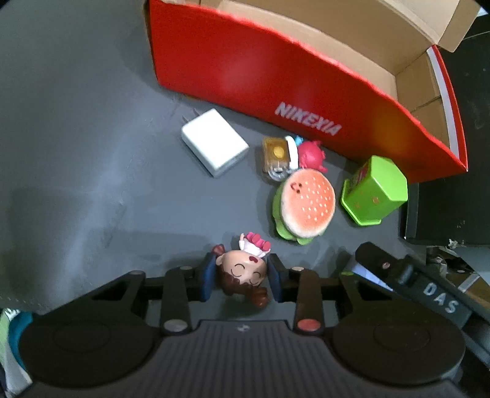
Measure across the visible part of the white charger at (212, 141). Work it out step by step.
Real size ≈ 3.8 cm
Edge pixels: (195, 156), (231, 126)
Size in the image = sqrt((231 - 195)^2 + (156 - 126)^2) = 47 px
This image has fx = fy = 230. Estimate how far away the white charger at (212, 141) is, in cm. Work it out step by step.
Distance = focal length * real size / size in the image = 230 * 3.8 / 47 = 18.6 cm
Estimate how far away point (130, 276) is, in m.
0.087
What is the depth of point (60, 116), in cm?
14.0
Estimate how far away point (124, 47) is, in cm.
16.5
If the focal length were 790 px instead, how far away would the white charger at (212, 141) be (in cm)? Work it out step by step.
Distance = focal length * real size / size in the image = 790 * 3.8 / 47 = 63.9 cm
